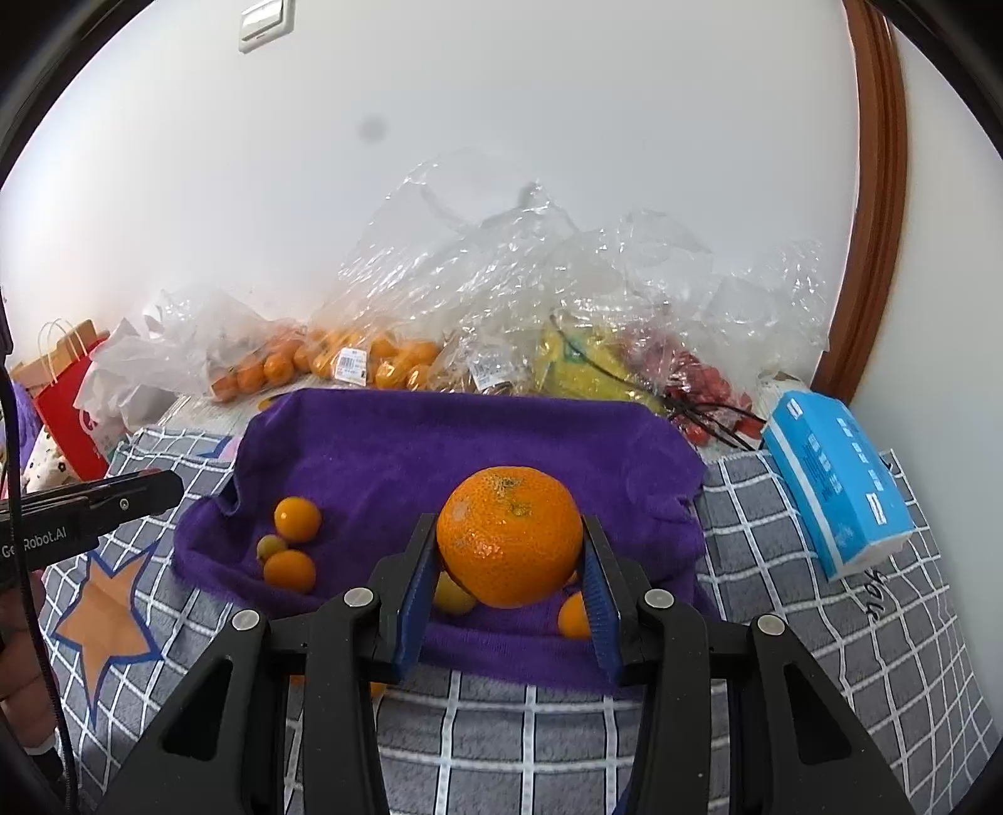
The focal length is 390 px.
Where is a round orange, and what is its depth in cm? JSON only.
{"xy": [509, 525], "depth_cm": 9.5}
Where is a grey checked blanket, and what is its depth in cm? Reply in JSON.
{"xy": [464, 742], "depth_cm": 15.1}
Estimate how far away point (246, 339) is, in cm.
35.7
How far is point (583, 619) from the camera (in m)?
0.176
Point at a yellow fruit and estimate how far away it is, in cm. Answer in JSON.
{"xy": [451, 598], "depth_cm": 20.2}
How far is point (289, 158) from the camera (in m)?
0.333
